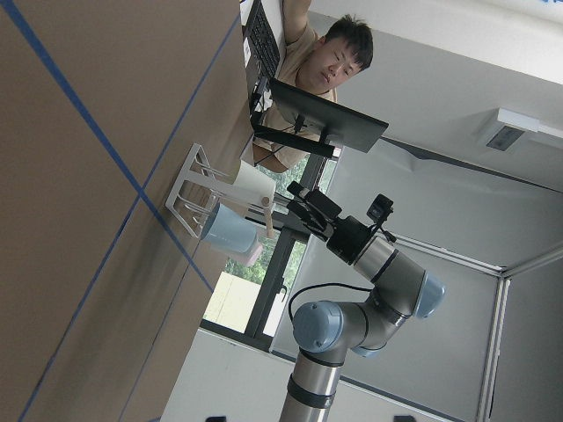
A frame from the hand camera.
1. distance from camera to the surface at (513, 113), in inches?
94.7
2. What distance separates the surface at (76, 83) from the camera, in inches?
16.5
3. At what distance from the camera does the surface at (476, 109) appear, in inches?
97.4
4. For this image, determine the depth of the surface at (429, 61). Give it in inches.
88.4
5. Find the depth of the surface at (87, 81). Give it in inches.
17.2
